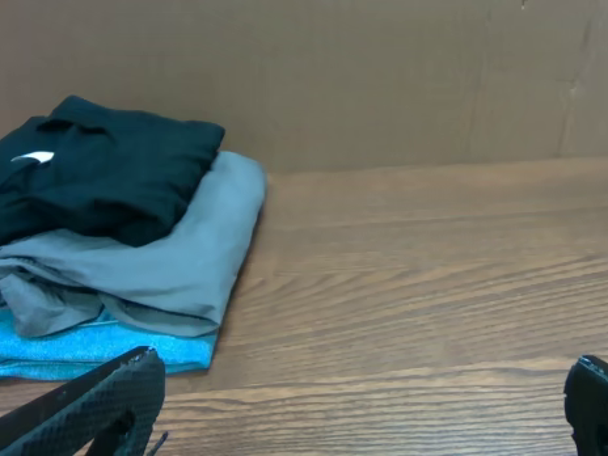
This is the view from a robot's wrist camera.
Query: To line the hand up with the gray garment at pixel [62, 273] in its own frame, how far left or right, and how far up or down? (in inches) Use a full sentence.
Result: To line the gripper up with the gray garment at pixel [62, 273] in its own frame, it should move 8.4 in left and 3.5 in down.
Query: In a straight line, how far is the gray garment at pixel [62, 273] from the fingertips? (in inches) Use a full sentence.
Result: Measured from the fingertips, the gray garment at pixel [62, 273] is 11.4 in away.
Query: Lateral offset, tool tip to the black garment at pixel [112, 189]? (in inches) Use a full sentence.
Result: The horizontal offset in the image from the tool tip to the black garment at pixel [112, 189] is 7.8 in left.
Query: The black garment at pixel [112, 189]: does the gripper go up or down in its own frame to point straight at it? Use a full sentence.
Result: In the gripper's frame, pointing straight at the black garment at pixel [112, 189] requires the gripper to move down.
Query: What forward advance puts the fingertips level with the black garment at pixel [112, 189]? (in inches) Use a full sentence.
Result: The approach depth from the fingertips to the black garment at pixel [112, 189] is about 9.1 in.
